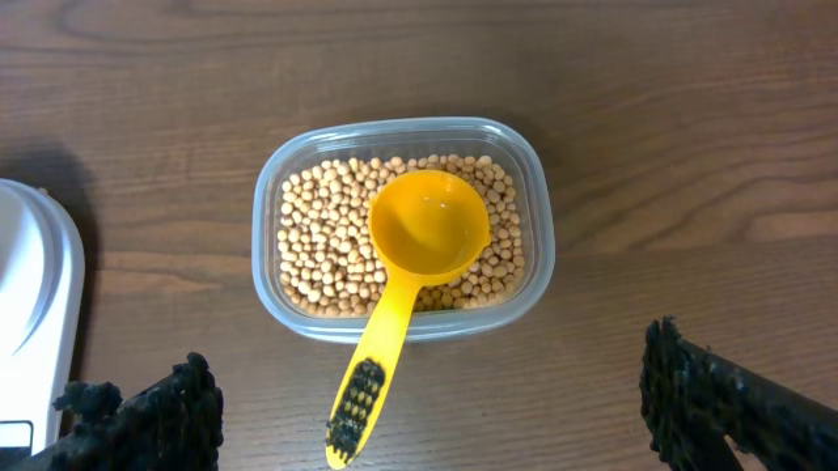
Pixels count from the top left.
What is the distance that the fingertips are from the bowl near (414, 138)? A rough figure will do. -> 18cm
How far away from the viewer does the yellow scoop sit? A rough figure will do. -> 24cm
